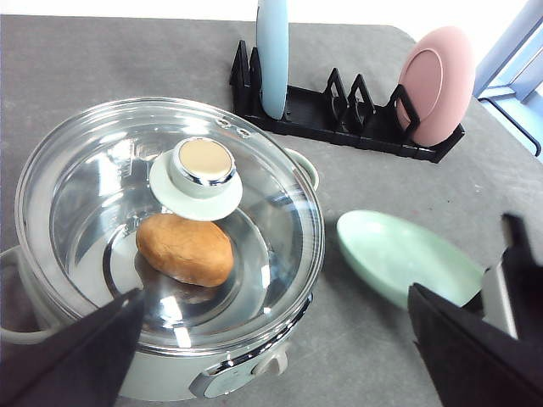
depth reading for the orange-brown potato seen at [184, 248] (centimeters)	34.2
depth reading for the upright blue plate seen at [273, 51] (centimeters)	50.8
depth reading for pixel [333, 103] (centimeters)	69.3
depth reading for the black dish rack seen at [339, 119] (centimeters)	66.9
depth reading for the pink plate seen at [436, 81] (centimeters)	62.9
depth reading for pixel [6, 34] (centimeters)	57.6
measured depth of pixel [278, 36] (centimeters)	49.6
